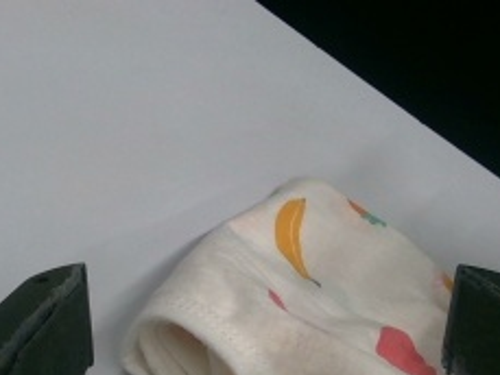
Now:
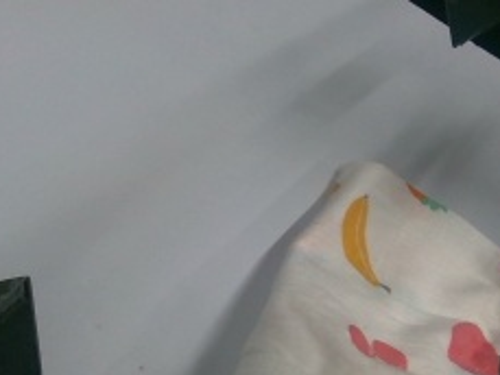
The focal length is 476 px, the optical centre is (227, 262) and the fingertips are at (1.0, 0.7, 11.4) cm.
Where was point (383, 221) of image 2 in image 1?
[319, 224]
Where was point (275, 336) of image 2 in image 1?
[188, 280]
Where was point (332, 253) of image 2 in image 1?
[263, 240]
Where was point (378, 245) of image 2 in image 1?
[312, 244]
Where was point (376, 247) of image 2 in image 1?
[310, 246]
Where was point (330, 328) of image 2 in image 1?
[248, 281]
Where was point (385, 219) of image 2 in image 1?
[321, 223]
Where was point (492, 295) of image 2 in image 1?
[426, 309]
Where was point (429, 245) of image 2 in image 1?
[365, 255]
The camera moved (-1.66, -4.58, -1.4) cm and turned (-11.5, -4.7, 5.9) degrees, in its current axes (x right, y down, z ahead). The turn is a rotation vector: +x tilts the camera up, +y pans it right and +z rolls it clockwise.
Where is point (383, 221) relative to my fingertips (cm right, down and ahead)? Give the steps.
Same point in image 1: (319, 224)
Lens distortion: small
With the camera's turn undone = (319, 224) rotated by (11.5, 4.7, -5.9) degrees = (355, 111)
Shift in y = 111 - 221 = -110 px
Pixels from centre = 111 - 262 = -151 px
Depth = (focal length * move down - pixels from centre * move ahead) / shift = (476 * (-4.58) - (-151) * (-1.4)) / (-110) = (-2180.08 - 211.4) / (-110) = -2391.48 / (-110) = 21.7 cm
Right of the camera = (x - centre x) * depth / focal length = (383 - 227) * 21.7 / 476 = 7.1 cm
Down from the camera = (y - centre y) * depth / focal length = (221 - 262) * 21.7 / 476 = -1.9 cm
Offset = (right, down, depth) - fingertips = (7.1, -1.9, 21.7) - (1.0, 0.7, 11.4) = (6.1, -2.6, 10.3) cm
Between the fingers? no
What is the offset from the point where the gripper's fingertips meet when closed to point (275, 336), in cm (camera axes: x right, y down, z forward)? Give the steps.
Same point in image 1: (188, 280)
Lens distortion: small
With the camera's turn undone = (188, 280) rotated by (11.5, 4.7, -5.9) degrees = (224, 186)
Shift in y = 186 - 336 = -150 px
Pixels from centre = 186 - 262 = -76 px
Depth = (focal length * move down - pixels from centre * move ahead) / shift = (476 * (-4.58) - (-76) * (-1.4)) / (-150) = (-2180.08 - 106.4) / (-150) = -2286.48 / (-150) = 15.2 cm
Right of the camera = (x - centre x) * depth / focal length = (275 - 227) * 15.2 / 476 = 1.5 cm
Down from the camera = (y - centre y) * depth / focal length = (336 - 262) * 15.2 / 476 = 2.4 cm
Offset = (right, down, depth) - fingertips = (1.5, 2.4, 15.2) - (1.0, 0.7, 11.4) = (0.5, 1.7, 3.8) cm
Between the fingers? no
